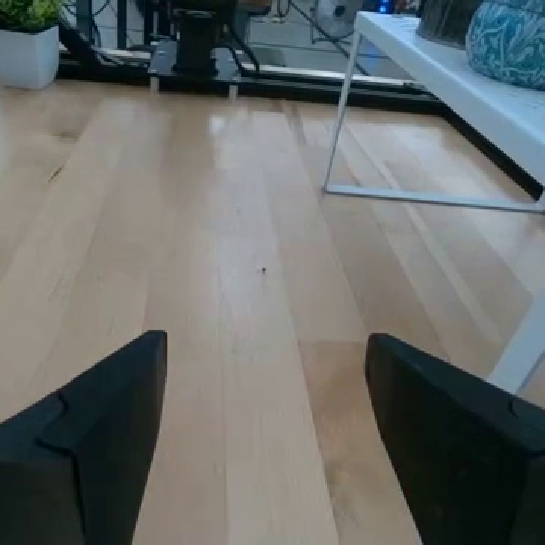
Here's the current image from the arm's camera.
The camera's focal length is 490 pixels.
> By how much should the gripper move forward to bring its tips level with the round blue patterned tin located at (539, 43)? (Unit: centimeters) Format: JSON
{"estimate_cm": 14.1}
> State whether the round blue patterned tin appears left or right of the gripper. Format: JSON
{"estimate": "right"}
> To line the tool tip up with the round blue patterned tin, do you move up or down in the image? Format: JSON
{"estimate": "up"}
